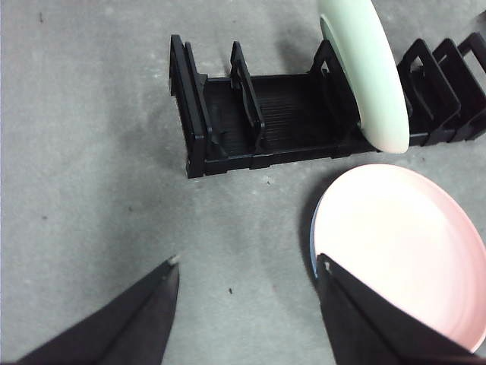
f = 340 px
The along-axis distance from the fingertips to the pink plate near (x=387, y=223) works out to 24.1 cm.
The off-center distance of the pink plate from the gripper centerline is 15.4 cm to the right.
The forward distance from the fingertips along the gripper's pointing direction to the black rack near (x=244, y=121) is 28.6 cm.
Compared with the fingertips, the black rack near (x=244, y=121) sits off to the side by 0.6 cm to the left.
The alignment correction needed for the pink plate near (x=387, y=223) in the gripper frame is 15.4 cm to the right and 10.7 cm down.
